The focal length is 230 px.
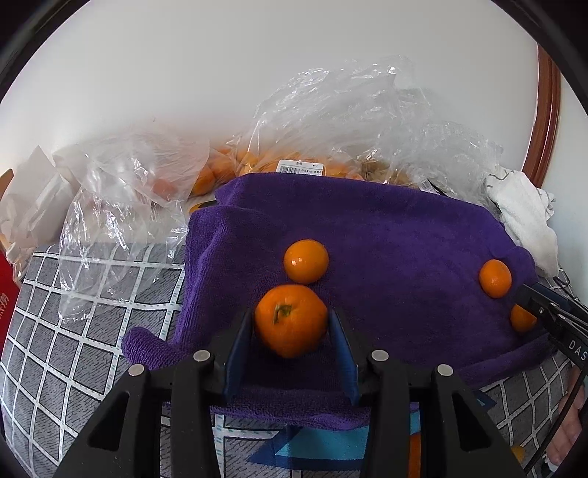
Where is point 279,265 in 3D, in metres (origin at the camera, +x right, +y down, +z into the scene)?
(-0.009, 0.008, 0.174)

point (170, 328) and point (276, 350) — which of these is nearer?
point (276, 350)

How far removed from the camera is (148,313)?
0.459 feet

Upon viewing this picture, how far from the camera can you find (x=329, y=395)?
0.082 m

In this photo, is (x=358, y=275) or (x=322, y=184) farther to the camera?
(x=322, y=184)

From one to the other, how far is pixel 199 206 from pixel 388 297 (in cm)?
21.9

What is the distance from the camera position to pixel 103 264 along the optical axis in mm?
160

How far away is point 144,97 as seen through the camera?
24.8cm

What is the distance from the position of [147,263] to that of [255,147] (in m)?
0.195

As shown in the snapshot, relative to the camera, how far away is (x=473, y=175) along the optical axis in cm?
28.4

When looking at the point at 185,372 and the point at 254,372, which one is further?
the point at 254,372

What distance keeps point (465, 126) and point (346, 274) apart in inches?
13.21

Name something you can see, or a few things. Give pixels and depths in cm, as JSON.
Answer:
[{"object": "stemmed tangerine", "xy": [290, 320], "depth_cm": 10.2}]

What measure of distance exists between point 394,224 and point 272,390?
8.27 inches

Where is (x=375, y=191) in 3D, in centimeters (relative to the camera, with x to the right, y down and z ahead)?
(9.2, -6.9, 22.7)

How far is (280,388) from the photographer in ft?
0.352

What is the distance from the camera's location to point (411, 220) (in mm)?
234

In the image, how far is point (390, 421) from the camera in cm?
4.5
